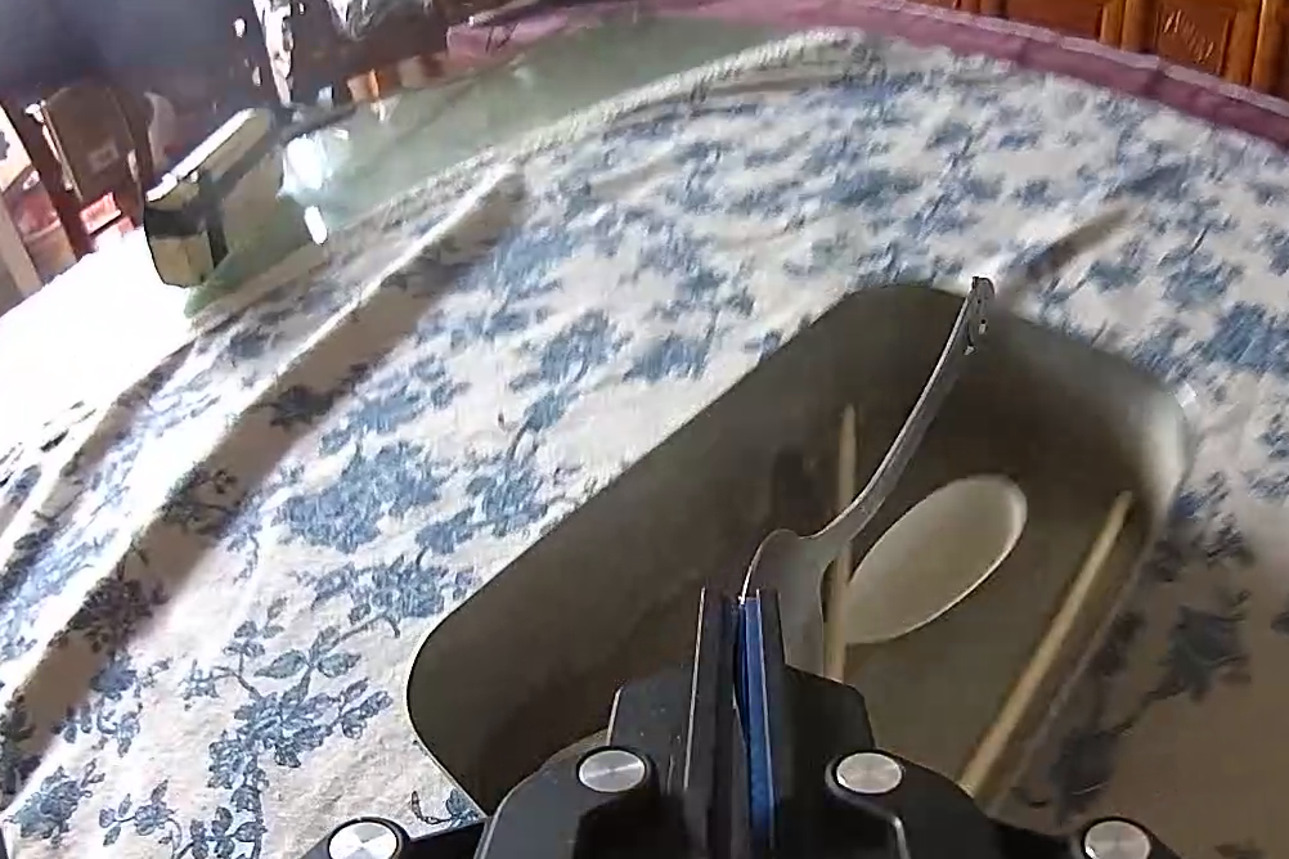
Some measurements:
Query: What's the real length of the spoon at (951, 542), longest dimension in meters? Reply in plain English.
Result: I'd say 0.067 m.
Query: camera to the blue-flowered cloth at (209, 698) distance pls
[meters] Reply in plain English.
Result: Around 0.213 m.
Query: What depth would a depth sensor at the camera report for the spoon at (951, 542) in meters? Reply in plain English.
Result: Depth: 0.222 m.
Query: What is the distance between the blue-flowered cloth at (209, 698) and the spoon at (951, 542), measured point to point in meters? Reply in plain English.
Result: ~0.248 m
